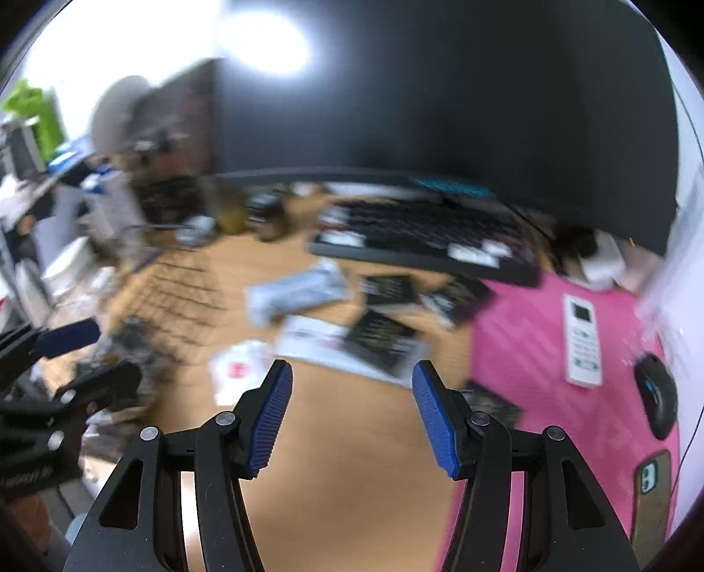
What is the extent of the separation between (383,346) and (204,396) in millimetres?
192

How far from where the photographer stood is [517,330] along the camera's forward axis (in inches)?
9.92

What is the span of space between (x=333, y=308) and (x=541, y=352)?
0.24 metres

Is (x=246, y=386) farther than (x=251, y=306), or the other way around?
(x=251, y=306)

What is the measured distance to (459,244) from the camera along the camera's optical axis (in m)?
0.31

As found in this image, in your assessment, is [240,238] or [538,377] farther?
[240,238]

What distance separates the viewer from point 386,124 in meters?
0.21

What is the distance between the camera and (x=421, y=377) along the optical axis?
0.10 m

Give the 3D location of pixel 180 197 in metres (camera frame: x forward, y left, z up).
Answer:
(0.420, 0.325, 0.189)

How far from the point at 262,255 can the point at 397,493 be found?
0.35 m

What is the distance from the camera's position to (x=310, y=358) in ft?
0.84

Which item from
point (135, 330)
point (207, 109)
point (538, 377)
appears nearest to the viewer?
point (538, 377)

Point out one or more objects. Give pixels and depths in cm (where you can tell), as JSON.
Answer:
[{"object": "black mouse", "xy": [658, 396]}, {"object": "leaflet", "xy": [317, 341], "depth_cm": 26.6}, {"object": "sachet", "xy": [236, 370], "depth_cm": 25.7}, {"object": "pink mat", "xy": [528, 352], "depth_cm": 23.3}, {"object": "white remote", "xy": [583, 339]}, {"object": "phone", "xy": [651, 497]}]

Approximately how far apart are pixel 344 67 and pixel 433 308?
0.845ft

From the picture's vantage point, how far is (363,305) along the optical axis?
0.28 m

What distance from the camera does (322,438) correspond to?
0.21 meters

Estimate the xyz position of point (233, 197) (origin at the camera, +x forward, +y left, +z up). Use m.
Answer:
(0.392, 0.191, 0.161)

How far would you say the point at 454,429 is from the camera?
0.07m
